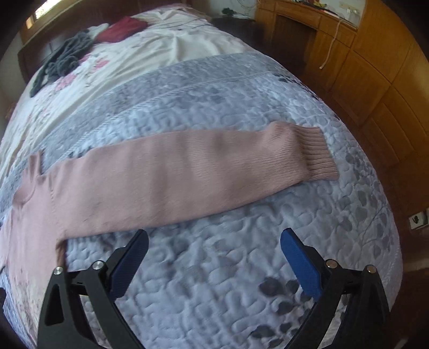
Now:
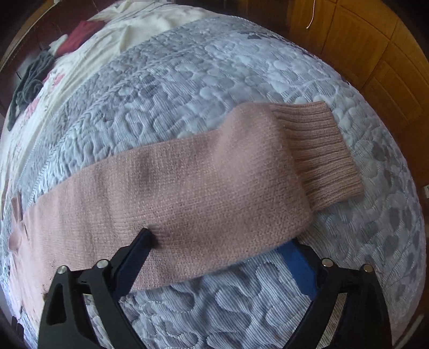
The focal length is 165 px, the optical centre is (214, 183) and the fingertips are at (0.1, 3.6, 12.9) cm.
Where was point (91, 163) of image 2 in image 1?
[169, 131]
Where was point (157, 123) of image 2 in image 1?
[226, 120]
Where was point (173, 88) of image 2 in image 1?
[233, 102]
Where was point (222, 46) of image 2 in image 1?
[262, 81]
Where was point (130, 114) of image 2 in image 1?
[205, 109]
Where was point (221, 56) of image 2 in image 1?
[261, 89]
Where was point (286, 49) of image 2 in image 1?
[302, 93]
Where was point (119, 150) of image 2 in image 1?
[197, 128]
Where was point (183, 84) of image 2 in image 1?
[240, 101]
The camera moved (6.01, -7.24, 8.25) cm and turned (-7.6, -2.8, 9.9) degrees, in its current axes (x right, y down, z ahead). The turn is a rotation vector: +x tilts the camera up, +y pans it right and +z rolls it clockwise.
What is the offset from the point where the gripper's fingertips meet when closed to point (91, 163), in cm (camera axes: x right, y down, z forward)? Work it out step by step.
Match in image 1: (169, 131)
Lens distortion: too large to triangulate
Depth: about 13.9 cm
Right of the camera: about -13.3 cm
Down from the camera: about -2.1 cm
Offset = (right, down, depth) - fingertips = (-13.3, -2.1, 13.9) - (0.1, 3.6, 12.9) = (-13.4, -5.7, 1.0) cm
Would closing now pinch that exact spot? no
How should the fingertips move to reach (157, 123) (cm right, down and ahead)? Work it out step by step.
Match in image 1: (226, 120)
Lens distortion: too large to triangulate
Depth: about 13.8 cm
Right of the camera: about -5.2 cm
Down from the camera: about -5.4 cm
Offset = (right, down, depth) - fingertips = (-5.2, -5.4, 13.8) - (0.1, 3.6, 12.9) = (-5.3, -9.0, 0.9) cm
Would closing now pinch that exact spot? no
